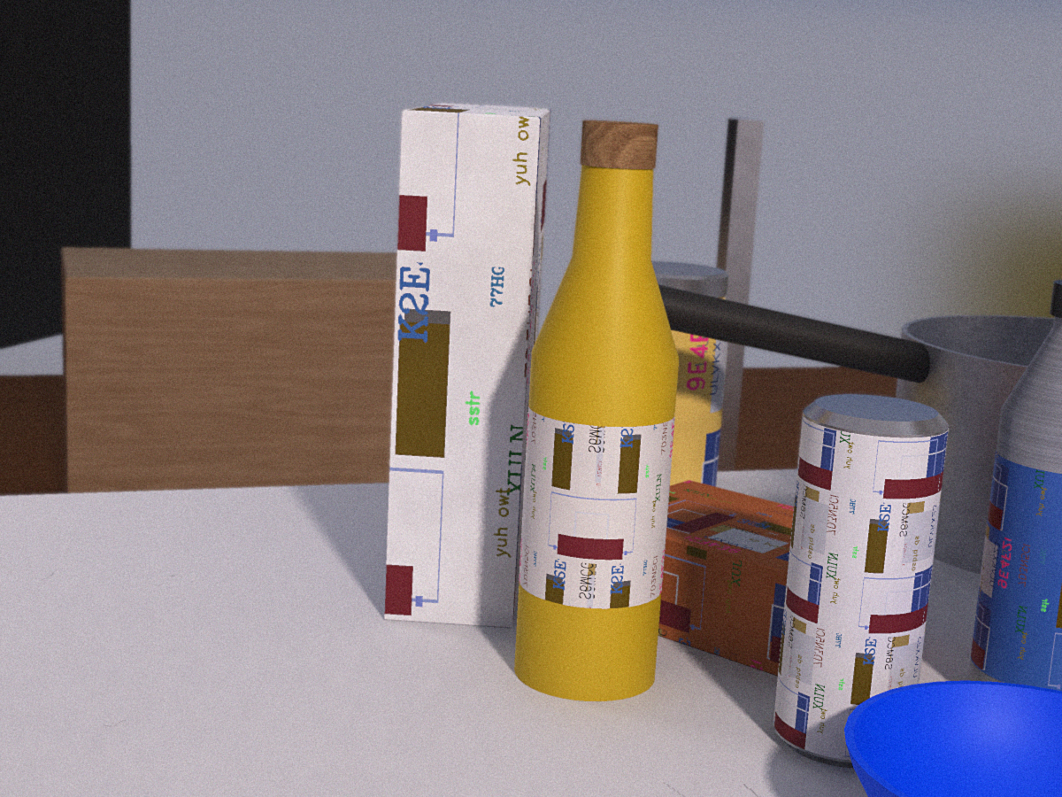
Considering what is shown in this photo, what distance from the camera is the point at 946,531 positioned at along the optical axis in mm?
815

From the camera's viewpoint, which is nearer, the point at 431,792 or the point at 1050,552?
the point at 431,792

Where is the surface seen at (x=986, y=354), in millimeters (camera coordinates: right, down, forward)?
(285, -27, 944)

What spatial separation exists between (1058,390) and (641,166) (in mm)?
187

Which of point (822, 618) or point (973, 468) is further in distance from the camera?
point (973, 468)

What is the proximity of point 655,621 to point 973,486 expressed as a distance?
0.842 ft

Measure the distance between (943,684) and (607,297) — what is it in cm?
19.2

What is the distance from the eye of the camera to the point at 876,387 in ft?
18.091

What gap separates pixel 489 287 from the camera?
655 millimetres

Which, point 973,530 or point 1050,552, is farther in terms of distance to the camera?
point 973,530

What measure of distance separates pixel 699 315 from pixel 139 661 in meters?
0.331

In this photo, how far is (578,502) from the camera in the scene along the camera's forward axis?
0.596 meters

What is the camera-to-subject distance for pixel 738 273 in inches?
103.58

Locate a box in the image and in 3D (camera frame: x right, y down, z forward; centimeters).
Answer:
[464, 359], at (-2.9, -1.7, 66.2)

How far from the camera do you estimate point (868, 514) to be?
541mm

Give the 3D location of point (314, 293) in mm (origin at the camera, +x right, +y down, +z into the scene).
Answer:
(-470, -228, 3274)

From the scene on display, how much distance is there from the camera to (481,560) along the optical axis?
68.1 cm

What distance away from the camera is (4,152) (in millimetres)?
5227

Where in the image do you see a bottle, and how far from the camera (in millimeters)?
[599,441], 590 millimeters
